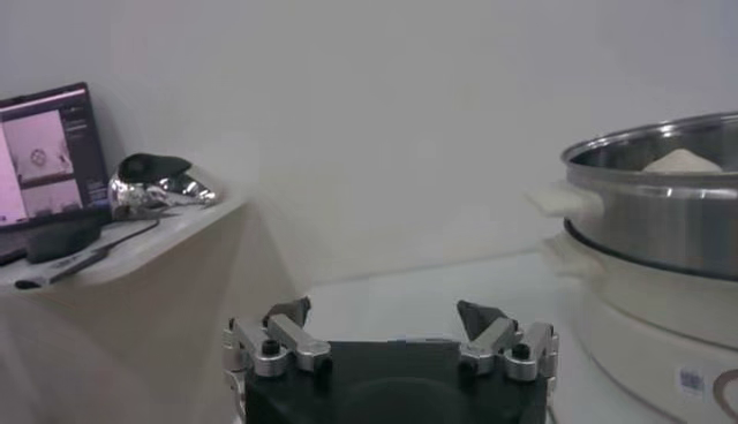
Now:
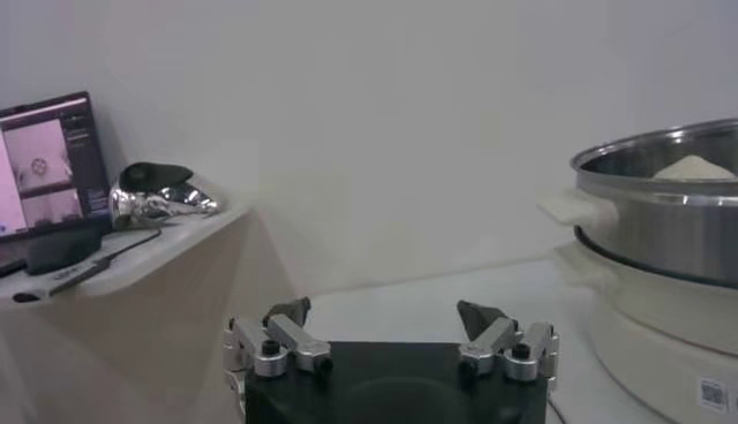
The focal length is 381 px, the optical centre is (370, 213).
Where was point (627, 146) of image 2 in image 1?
[618, 140]
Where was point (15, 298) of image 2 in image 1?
[17, 285]
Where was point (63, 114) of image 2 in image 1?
[62, 105]
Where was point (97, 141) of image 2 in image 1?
[96, 132]
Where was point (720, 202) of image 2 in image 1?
[702, 194]
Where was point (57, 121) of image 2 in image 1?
[56, 112]
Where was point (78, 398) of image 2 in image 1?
[80, 385]
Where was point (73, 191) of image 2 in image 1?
[72, 182]
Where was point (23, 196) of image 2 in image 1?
[23, 186]
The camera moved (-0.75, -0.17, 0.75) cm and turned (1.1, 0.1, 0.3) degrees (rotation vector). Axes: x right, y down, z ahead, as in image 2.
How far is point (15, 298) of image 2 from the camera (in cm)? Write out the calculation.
Same point in image 1: (17, 285)
Lens distortion: small
With the camera's turn undone = (17, 285) rotated by (-1.1, -0.1, -0.3) degrees = (15, 295)
Parallax in y = 295 − 298 = -3 px, too small to triangulate
Depth by eye ≈ 35.6 cm
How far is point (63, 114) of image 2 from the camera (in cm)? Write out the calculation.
Same point in image 1: (62, 105)
Lens distortion: small
With the camera's turn undone = (62, 105) rotated by (-1.1, -0.1, -0.3) degrees = (62, 114)
Parallax in x = 62 − 63 = -1 px, too small to triangulate
Depth by eye ≈ 66.8 cm
